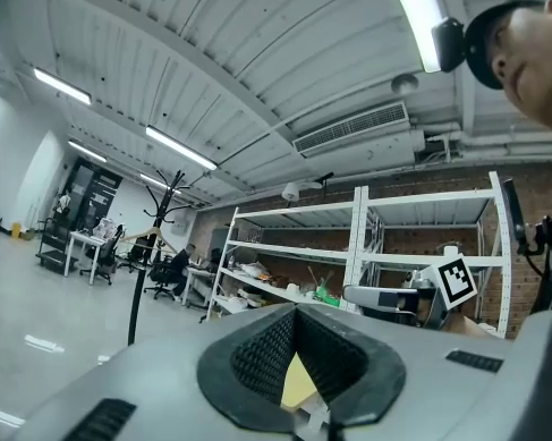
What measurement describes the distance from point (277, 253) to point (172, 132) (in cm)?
273.5

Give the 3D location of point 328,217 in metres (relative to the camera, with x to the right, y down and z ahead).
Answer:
(0.562, -0.038, 1.792)

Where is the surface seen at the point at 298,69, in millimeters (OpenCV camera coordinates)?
(182, -1397, 1273)

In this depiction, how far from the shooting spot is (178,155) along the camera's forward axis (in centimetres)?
300.9

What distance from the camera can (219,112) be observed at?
2.022m

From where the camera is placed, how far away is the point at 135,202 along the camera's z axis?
4792mm

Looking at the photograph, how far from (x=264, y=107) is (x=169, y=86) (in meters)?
1.293

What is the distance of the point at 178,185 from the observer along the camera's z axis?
15.835 ft

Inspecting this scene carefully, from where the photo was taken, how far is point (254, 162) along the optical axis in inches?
120.05

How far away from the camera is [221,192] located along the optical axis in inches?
195.70

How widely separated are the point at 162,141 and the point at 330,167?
7.954 ft

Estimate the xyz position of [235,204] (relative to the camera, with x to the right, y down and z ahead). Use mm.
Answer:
(-1073, -417, 4454)

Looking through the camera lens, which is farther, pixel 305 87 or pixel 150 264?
pixel 150 264

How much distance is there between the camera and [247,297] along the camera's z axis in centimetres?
231.7

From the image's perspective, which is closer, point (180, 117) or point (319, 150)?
point (319, 150)

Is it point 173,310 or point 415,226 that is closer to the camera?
point 415,226

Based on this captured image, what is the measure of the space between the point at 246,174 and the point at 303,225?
1856 millimetres

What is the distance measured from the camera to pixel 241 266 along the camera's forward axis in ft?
7.939

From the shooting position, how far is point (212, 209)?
5558 millimetres

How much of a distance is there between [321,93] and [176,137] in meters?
2.636

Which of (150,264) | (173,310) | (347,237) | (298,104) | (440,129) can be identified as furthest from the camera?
(150,264)

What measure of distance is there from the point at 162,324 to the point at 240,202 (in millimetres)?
3010

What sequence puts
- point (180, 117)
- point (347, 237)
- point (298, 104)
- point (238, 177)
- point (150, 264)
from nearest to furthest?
1. point (298, 104)
2. point (347, 237)
3. point (180, 117)
4. point (238, 177)
5. point (150, 264)
